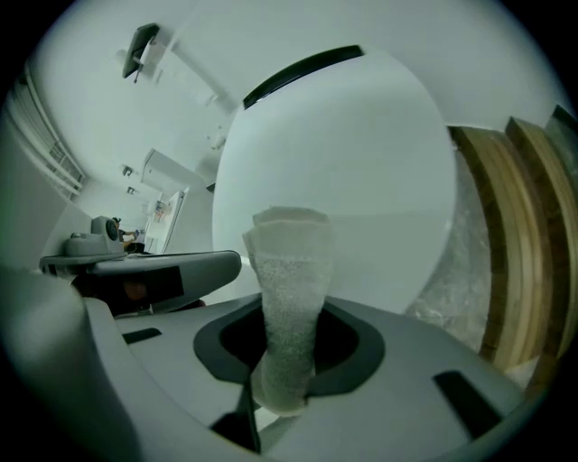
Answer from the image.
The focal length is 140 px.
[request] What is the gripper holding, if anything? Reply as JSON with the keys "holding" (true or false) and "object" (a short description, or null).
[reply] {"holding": true, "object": "white cloth-like or paper-like item"}
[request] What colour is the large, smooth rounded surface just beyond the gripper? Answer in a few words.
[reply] White
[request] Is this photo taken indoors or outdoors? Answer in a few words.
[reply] Indoors, in a room
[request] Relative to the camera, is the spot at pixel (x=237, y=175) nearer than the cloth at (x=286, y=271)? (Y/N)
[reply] N
